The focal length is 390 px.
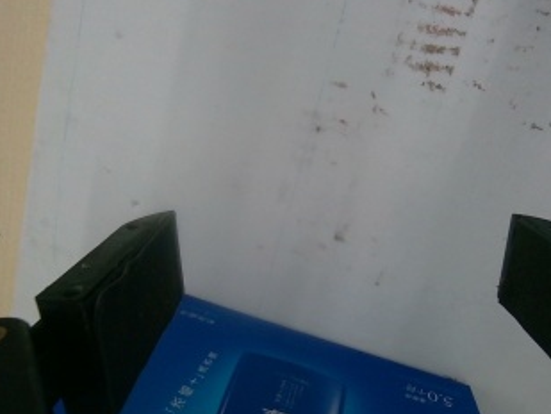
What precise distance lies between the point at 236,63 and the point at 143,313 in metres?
0.219

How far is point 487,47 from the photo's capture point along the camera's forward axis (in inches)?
8.93

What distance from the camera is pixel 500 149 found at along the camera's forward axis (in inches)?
9.27

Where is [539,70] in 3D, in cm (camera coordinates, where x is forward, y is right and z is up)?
(22.3, 16.0, 8.3)

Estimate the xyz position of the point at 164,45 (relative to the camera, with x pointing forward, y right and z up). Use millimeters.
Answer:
(272, -76, 112)

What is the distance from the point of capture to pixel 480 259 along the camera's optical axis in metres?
0.251

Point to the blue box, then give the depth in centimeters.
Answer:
(298, 373), 23.5 centimeters

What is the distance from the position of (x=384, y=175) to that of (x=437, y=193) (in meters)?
0.037

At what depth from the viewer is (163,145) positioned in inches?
11.27

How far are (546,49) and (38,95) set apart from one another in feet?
1.150

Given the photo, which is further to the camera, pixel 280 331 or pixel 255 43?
pixel 280 331

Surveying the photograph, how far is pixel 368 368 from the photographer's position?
0.259m

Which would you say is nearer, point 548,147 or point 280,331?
point 548,147

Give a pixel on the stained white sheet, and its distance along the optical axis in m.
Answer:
(280, 152), 0.267 m

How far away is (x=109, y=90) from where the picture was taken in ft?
0.944

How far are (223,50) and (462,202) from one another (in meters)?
0.189

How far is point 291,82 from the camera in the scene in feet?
0.844

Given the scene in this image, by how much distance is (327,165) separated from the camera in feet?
0.859
